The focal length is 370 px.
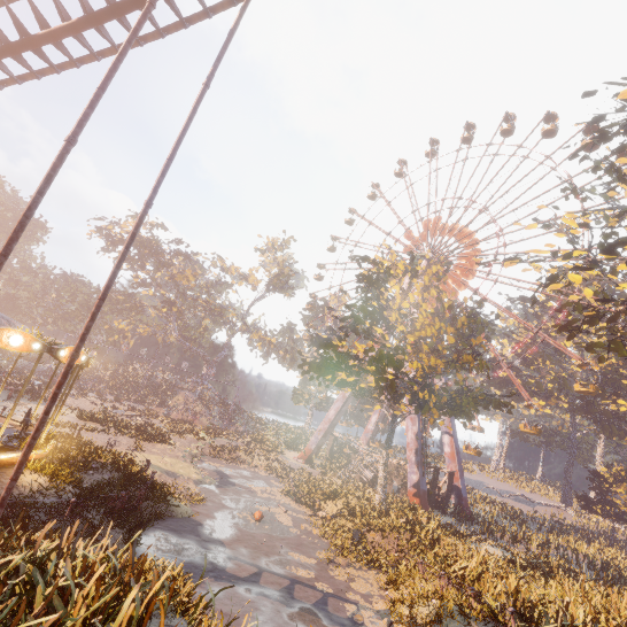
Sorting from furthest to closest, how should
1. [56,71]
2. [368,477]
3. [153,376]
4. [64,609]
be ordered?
[153,376]
[368,477]
[56,71]
[64,609]

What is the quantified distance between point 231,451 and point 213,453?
5.75 feet

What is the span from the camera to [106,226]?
54.7 meters

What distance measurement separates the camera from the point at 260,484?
27.3 metres

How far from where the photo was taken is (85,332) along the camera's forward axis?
8.46m

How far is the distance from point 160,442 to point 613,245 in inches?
1213

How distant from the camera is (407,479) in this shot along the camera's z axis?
35.4 metres

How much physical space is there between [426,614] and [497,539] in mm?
20695

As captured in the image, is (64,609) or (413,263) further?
(413,263)

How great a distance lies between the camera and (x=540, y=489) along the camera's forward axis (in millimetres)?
67507

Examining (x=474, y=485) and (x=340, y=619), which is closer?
(x=340, y=619)

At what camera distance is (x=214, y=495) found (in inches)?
829

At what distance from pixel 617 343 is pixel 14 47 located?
31164 millimetres

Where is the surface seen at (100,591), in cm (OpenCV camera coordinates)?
(-328, 431, 582)

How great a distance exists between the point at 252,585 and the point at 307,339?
45257 millimetres

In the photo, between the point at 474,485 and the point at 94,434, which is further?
the point at 474,485

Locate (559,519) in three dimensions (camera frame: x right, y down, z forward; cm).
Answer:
(3180, 2658, 4666)

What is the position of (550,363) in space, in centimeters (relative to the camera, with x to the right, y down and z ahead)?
(3682, 777, 5594)

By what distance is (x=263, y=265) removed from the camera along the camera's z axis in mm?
76942

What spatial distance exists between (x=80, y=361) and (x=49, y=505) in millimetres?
4902

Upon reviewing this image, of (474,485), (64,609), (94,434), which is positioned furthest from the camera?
(474,485)

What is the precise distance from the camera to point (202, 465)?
2762 cm

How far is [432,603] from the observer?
12357mm
